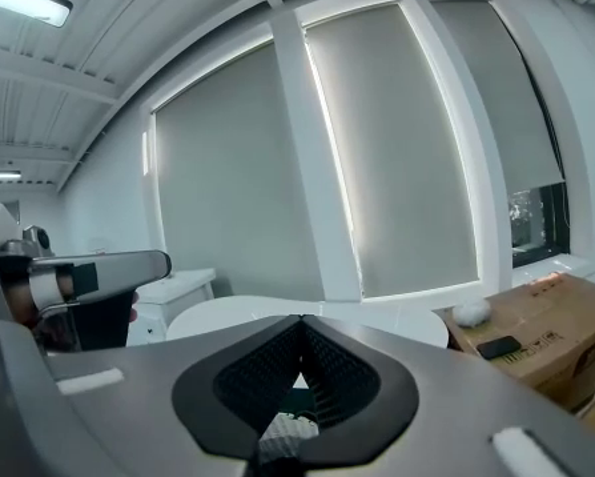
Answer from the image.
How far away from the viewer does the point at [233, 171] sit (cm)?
144.2 cm
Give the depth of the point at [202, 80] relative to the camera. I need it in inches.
55.8 in
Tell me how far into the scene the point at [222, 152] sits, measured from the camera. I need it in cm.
144.9 cm
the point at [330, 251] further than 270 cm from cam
No
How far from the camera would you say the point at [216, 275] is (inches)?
64.9 in
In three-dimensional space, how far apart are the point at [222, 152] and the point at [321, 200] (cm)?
91.8 cm
